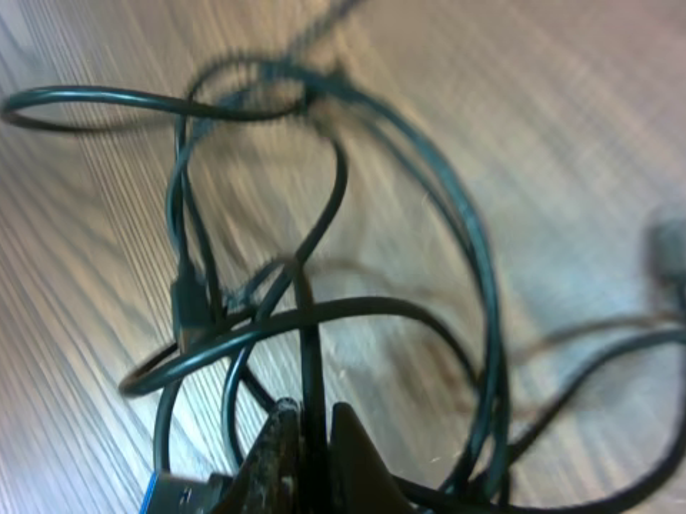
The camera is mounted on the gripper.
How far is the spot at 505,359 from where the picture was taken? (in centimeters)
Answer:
The depth is 19.6 cm.
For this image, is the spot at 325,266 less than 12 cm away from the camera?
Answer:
No.
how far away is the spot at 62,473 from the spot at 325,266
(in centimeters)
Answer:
Just about 18.3 cm.
